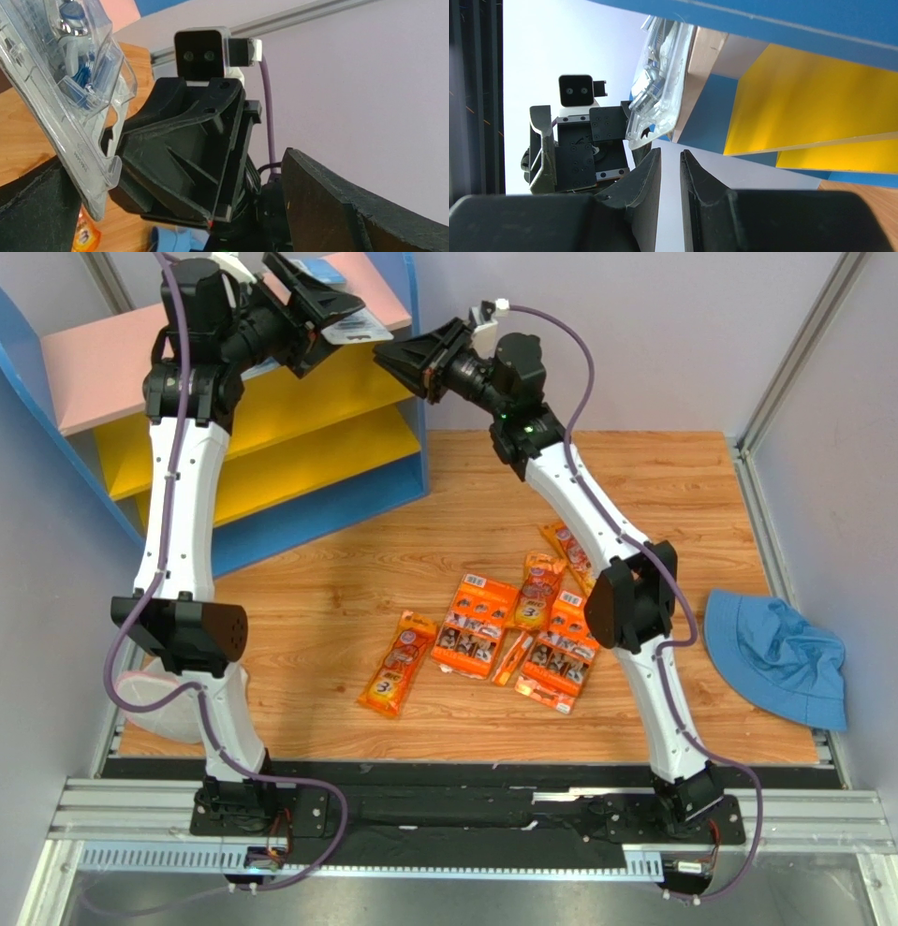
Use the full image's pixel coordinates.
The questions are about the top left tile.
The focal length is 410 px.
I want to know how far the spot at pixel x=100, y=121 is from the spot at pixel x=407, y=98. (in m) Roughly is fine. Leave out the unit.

0.79

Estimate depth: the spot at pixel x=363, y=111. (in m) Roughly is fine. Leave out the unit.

0.85

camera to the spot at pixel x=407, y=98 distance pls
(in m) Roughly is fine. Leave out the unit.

0.82

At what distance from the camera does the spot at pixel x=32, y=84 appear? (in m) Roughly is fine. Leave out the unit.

0.10

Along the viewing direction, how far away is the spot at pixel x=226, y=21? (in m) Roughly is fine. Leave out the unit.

0.90

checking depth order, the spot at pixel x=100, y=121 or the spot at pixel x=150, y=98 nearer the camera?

spot at pixel x=100, y=121

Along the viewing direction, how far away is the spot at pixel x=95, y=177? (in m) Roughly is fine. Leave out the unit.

0.13

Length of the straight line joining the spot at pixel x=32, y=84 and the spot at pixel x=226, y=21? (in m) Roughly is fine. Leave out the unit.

0.83

